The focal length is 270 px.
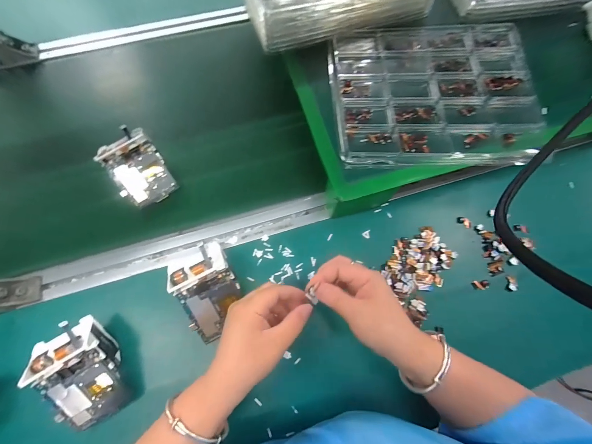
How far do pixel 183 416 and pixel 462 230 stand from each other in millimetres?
434

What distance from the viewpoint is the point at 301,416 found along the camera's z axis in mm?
338

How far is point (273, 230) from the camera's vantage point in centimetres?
41.0

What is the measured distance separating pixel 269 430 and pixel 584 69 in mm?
747

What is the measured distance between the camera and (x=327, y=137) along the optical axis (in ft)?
1.206

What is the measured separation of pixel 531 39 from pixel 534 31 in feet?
0.041

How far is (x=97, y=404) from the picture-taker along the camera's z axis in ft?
1.049

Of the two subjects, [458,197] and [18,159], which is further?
[18,159]

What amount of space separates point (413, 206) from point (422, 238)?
0.052 meters

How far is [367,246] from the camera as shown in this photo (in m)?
0.410

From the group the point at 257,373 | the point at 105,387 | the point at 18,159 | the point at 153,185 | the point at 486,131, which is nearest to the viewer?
the point at 257,373

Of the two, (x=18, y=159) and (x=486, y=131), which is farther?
(x=18, y=159)

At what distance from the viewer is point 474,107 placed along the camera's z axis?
1.232 feet

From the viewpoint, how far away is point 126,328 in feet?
1.202

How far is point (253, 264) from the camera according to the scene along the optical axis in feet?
1.298

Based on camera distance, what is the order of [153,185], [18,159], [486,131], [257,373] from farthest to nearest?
[18,159] → [153,185] → [486,131] → [257,373]

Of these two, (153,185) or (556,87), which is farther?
(556,87)

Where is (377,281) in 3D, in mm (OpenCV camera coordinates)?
(82, 59, 269)

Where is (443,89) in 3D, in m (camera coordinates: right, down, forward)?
(0.211, -0.189, 0.387)

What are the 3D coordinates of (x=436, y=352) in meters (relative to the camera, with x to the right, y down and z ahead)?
(0.135, 0.126, 0.260)

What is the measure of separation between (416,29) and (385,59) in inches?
3.20

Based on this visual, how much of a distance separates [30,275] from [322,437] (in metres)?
0.434

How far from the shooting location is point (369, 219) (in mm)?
423
